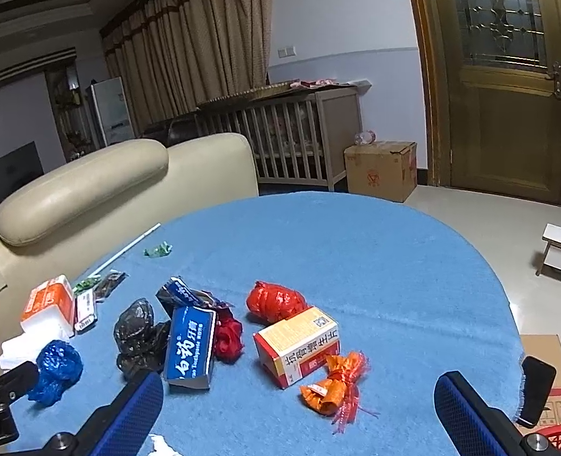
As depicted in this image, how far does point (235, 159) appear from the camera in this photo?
110.3cm

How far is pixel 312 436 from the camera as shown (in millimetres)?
257

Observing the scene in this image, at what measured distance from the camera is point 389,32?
2082 millimetres

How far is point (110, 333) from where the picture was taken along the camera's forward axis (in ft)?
1.501

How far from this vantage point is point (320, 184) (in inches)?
90.58

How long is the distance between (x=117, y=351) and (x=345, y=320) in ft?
1.089

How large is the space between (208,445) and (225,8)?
3361 mm

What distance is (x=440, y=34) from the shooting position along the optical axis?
6.229 ft

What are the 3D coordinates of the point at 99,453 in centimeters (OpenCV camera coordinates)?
(-4.6, 5.3, 5.7)

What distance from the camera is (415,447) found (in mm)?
219

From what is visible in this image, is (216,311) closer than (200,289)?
Yes

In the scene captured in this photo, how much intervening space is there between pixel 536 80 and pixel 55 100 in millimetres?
5082

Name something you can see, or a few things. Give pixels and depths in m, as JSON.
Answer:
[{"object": "black bag", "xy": [139, 333], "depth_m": 0.360}, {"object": "orange-yellow box", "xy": [296, 345], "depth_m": 0.311}, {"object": "red bag", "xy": [277, 301], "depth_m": 0.397}, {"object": "orange wrapper", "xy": [336, 386], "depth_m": 0.280}, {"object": "blue-white toothpaste box", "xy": [191, 352], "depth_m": 0.326}, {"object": "blue bag", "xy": [55, 371], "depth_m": 0.333}]

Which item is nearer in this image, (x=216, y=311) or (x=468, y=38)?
(x=216, y=311)

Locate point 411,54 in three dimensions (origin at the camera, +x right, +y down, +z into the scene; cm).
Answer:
(94.6, -133.9, 207.1)

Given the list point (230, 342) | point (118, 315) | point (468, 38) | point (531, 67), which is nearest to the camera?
point (230, 342)

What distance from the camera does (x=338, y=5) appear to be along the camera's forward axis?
218.5cm

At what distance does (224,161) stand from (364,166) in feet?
4.698
